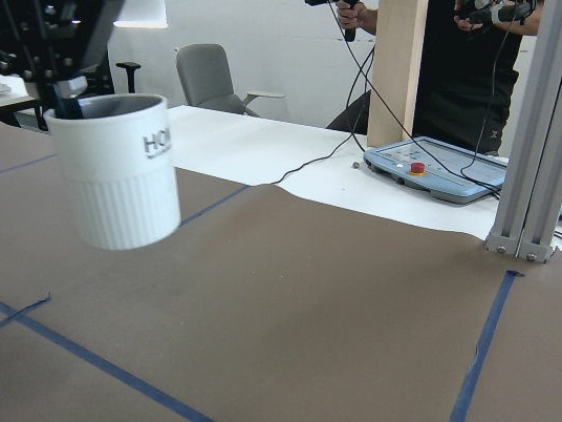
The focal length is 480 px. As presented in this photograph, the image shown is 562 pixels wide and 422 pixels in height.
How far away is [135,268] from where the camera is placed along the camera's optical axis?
559 millimetres

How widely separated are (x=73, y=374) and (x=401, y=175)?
2.580 ft

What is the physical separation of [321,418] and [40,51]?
0.320m

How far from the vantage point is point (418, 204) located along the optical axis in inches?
37.95

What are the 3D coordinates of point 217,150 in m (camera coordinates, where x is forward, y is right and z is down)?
(1.265, -0.165, -0.157)

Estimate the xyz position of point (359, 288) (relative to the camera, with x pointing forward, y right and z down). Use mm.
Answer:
(523, 84, 83)

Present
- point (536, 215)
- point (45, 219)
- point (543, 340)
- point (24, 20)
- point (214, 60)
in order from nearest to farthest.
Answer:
point (24, 20)
point (543, 340)
point (536, 215)
point (45, 219)
point (214, 60)

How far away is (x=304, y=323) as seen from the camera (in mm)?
468

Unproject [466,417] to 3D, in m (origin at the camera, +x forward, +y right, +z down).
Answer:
(0.367, 0.141, 0.157)

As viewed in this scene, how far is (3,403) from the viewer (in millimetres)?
375

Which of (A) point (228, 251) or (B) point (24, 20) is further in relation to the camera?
(A) point (228, 251)

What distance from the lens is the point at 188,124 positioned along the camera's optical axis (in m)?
1.489

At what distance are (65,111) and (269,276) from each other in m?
0.294

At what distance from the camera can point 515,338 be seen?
0.450 m

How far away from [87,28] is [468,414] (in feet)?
1.254

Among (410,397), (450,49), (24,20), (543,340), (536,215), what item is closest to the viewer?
(24,20)

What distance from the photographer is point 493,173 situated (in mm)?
1022

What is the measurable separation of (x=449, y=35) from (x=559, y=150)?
3.334ft

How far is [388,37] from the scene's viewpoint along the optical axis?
46.25 inches

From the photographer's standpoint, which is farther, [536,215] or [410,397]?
[536,215]

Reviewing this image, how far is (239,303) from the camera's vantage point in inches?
19.55

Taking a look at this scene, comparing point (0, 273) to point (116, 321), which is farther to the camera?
point (0, 273)

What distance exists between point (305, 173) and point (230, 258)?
0.569m
